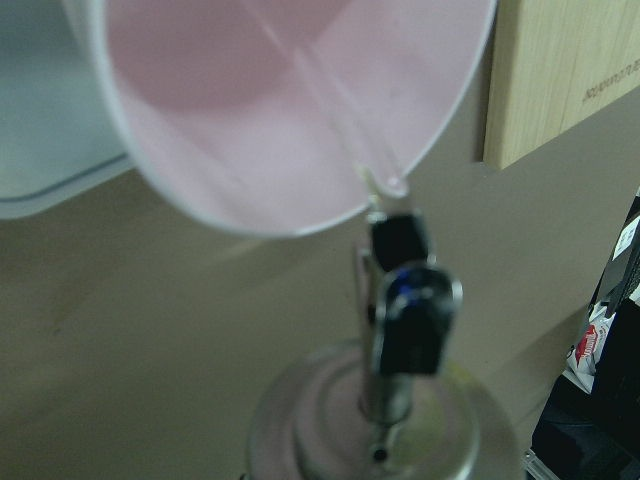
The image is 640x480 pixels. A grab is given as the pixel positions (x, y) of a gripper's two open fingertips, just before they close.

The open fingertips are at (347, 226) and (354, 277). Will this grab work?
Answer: Yes

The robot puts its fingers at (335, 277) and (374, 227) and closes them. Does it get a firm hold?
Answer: Yes

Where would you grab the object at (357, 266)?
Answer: [[334, 258], [371, 246]]

